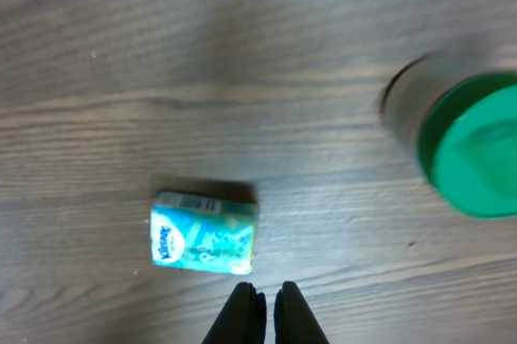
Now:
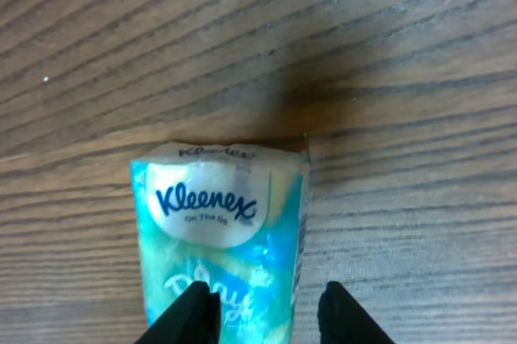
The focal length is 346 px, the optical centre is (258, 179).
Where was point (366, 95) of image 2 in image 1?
[270, 84]
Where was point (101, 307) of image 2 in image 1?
[111, 195]
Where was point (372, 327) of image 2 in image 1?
on the gripper
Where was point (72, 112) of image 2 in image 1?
[108, 76]
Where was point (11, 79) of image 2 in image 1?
[69, 53]
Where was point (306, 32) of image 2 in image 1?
[244, 50]
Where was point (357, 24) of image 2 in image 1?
[268, 50]
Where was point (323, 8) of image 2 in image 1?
[252, 41]
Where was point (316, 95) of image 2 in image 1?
[247, 82]
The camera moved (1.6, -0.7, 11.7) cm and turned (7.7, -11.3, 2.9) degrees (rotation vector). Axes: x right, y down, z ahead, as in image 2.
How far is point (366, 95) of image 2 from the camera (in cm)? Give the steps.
In image 1: (270, 84)
Lens distortion: small
Without the rotation = (270, 84) rotated by (-7.7, 11.3, -2.9) degrees = (335, 129)
Shift in y = 129 − 95 = 34 px
Pixels from centre = 129 − 179 = -50 px
Depth = (focal length × move down − pixels from centre × move ahead) ÷ shift = (346 × (-0.7) − (-50) × 11.7) ÷ 34 = (-242.2 − (-585)) ÷ 34 = 342.8 ÷ 34 = 10.1 cm
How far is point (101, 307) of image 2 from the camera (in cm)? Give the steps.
In image 1: (111, 195)
Lens distortion: small
Without the rotation = (111, 195) rotated by (-7.7, 11.3, -2.9) degrees = (187, 245)
Shift in x = 187 − 101 = 86 px
Pixels from centre = 187 − 258 = -71 px
Depth = (focal length × move right − pixels from centre × move ahead) ÷ shift = (346 × 1.6 − (-71) × 11.7) ÷ 86 = (553.6 − (-830.7)) ÷ 86 = 1384.3 ÷ 86 = 16.1 cm
